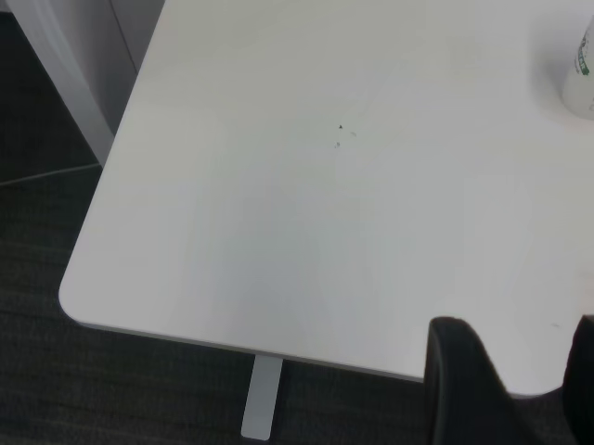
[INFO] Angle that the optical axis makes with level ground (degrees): 64
